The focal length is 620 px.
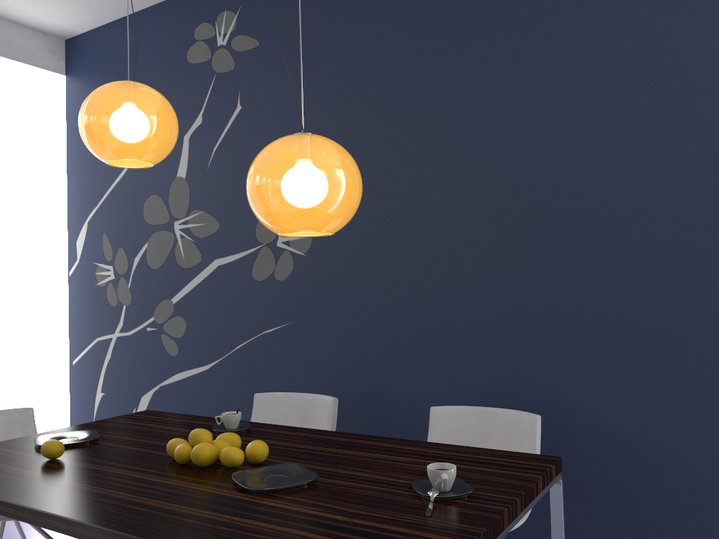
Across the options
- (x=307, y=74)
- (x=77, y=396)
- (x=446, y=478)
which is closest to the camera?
(x=446, y=478)

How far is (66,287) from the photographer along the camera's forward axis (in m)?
5.40

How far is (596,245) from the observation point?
2.92 metres

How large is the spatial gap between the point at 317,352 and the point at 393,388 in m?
0.55

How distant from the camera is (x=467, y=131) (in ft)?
10.7

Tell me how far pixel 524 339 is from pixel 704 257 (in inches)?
34.7

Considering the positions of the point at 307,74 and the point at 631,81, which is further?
the point at 307,74

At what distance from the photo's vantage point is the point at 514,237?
10.3ft

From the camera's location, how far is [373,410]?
11.6 feet

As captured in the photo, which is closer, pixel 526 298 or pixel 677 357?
pixel 677 357

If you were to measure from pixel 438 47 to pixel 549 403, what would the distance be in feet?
6.38

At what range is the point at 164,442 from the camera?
7.93 ft

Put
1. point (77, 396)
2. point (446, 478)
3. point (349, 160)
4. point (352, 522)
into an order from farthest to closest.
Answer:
point (77, 396) → point (349, 160) → point (446, 478) → point (352, 522)

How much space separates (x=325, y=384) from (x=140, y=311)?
5.65ft

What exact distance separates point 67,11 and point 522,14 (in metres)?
3.43

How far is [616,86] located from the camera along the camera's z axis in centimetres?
288

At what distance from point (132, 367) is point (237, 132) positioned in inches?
76.3

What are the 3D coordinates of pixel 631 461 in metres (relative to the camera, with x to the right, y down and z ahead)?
(1.23, 0.87, 2.83)

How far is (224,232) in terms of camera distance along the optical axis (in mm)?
4180

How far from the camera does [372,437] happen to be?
94.3 inches

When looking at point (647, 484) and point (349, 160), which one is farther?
point (647, 484)

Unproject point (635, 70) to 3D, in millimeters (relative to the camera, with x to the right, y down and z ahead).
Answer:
(1258, -909, 2842)

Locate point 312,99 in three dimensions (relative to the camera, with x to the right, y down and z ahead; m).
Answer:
(-0.29, -1.04, 3.80)
